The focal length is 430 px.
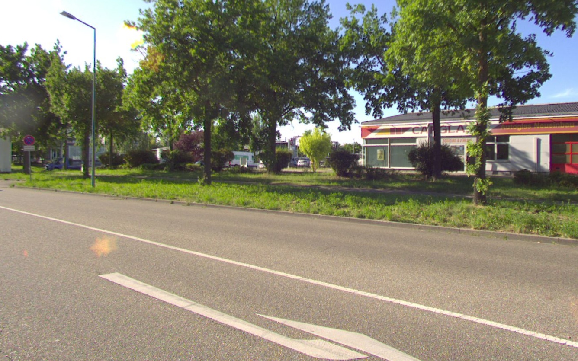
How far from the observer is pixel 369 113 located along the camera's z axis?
2176 centimetres

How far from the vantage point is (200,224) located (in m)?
11.2

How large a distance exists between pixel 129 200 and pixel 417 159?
560 inches

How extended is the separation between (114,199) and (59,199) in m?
2.33

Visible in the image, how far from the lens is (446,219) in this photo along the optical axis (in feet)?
34.6

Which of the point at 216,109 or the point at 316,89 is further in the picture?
the point at 316,89

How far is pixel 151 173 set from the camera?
40.8m

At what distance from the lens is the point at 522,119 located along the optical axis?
28.1 m

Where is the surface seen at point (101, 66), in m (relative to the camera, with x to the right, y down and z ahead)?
(-11.65, -6.94, 27.19)

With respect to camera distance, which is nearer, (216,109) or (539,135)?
(216,109)

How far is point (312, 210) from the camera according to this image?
1284 cm

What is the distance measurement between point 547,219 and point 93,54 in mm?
21971

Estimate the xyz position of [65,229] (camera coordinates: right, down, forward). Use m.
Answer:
(-5.02, 1.05, 10.15)

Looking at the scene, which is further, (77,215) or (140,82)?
(140,82)

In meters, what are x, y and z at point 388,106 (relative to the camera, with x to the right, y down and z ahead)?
(4.93, -3.58, 20.92)

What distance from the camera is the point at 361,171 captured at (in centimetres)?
2492

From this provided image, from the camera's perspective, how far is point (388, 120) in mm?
37251

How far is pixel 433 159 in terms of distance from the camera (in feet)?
72.4

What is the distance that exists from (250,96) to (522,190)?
11835mm

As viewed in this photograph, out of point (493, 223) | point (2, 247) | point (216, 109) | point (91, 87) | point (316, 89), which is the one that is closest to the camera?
point (2, 247)

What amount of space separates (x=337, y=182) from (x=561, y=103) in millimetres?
21786

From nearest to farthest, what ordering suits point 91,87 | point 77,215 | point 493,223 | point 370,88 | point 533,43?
1. point 493,223
2. point 533,43
3. point 77,215
4. point 370,88
5. point 91,87

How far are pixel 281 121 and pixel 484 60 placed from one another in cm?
1023
